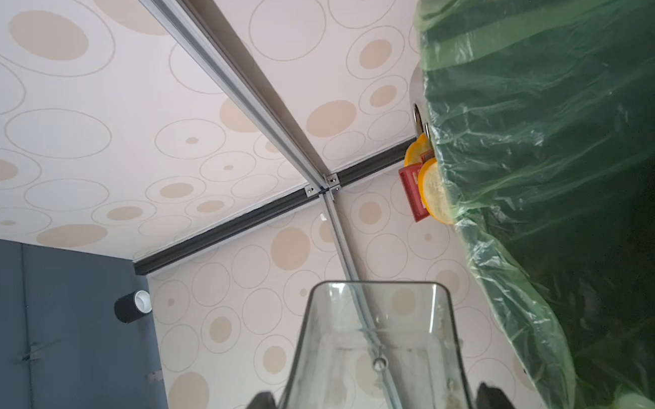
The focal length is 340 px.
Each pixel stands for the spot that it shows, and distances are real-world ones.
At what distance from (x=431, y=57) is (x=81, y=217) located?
76.6 cm

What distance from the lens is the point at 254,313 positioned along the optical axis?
872 mm

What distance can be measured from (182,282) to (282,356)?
32.9cm

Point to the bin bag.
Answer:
[631, 176]

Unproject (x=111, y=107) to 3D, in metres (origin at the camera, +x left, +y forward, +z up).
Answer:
(0.283, 0.510, 0.120)

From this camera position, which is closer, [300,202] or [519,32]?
[519,32]

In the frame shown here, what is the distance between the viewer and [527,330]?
0.164 meters

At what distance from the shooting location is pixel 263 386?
0.819 meters

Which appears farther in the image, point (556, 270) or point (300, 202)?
point (300, 202)

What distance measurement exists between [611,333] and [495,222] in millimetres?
76

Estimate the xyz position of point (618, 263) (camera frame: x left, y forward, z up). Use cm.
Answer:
(-15.6, 15.7, -2.9)

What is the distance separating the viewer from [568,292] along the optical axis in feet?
0.525

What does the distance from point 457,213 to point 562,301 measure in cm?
7.0

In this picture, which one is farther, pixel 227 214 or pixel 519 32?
pixel 227 214

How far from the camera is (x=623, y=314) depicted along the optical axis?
14.7cm

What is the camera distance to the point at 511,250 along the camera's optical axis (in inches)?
7.06

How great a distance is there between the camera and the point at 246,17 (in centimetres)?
45.0

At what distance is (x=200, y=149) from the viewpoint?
640 millimetres
